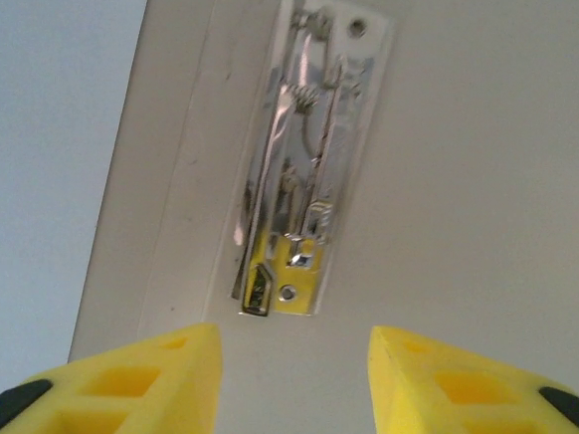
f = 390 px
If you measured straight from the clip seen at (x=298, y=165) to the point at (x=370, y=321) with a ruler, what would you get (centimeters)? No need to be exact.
6 centimeters
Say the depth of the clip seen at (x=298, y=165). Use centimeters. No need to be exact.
13 centimeters
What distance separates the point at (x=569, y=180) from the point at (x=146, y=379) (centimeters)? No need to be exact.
15 centimeters
